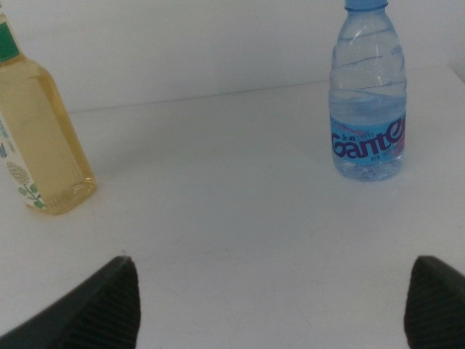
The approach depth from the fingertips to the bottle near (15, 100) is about 266 millimeters.
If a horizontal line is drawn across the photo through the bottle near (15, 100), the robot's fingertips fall below it.
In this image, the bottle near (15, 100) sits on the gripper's left.
